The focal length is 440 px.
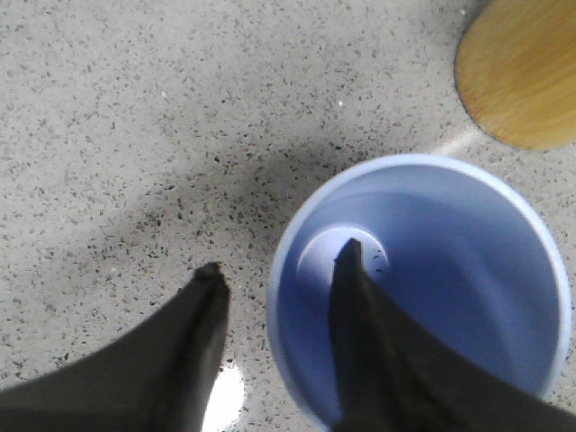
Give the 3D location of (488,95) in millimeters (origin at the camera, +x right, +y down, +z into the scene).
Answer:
(92, -46, 206)

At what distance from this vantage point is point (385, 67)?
228 mm

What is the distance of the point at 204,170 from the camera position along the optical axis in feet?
0.72

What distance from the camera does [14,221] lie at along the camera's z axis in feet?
0.70

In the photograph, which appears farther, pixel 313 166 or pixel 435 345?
pixel 313 166

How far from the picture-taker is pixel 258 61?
0.741ft

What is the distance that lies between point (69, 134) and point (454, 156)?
0.19m

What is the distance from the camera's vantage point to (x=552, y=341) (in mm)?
110

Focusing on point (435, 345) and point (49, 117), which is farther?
point (49, 117)

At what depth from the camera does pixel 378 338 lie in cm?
8.6

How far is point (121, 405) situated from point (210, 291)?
0.04 meters

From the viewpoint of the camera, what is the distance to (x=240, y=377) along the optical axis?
209mm

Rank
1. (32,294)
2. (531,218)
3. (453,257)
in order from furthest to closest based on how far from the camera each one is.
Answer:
(32,294) > (453,257) > (531,218)

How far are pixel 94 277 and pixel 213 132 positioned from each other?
0.294ft

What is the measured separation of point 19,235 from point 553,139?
0.836 feet

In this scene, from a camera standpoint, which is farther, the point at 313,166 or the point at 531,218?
the point at 313,166

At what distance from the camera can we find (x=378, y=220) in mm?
191

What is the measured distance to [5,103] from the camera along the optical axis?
8.61 inches

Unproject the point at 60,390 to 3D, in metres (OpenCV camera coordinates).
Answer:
(-0.033, 0.028, 0.065)

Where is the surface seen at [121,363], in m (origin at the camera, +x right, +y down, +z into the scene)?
(-0.028, 0.027, 0.073)

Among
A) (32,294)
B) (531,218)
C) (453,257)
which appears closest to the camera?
(531,218)

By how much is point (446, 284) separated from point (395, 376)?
0.09 metres

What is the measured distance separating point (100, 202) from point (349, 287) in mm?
150
